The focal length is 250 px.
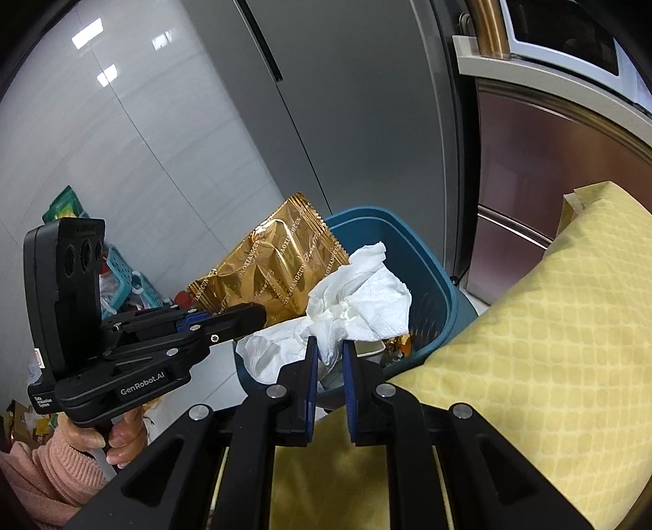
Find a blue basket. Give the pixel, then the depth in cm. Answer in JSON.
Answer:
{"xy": [122, 265], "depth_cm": 85.1}

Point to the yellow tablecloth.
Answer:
(550, 338)

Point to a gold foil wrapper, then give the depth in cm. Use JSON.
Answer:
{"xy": [277, 265], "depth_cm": 17.4}

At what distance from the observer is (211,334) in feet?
0.45

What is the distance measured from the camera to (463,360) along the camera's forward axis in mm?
105

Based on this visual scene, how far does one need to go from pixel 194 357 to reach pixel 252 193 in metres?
1.22

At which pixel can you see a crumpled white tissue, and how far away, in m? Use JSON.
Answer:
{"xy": [359, 298], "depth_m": 0.129}

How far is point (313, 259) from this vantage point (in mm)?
184

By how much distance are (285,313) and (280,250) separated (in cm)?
4.8

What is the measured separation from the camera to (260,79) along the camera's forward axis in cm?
60.7

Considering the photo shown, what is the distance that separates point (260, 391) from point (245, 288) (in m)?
0.10

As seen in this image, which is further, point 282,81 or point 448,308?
point 282,81

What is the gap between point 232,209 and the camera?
1.17 meters

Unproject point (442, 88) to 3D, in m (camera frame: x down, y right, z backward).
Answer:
(-0.356, 0.212, -0.321)

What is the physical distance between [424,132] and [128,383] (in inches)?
21.81

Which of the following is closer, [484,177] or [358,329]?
[358,329]

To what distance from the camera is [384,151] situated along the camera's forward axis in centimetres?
53.4

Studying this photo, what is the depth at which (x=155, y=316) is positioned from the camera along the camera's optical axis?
0.15 metres

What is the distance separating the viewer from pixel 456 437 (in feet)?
0.18

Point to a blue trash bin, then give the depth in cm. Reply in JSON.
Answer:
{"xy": [438, 285], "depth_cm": 20.6}

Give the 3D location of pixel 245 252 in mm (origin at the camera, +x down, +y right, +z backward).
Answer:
(-20, -56, -163)

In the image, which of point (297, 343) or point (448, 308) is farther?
point (448, 308)
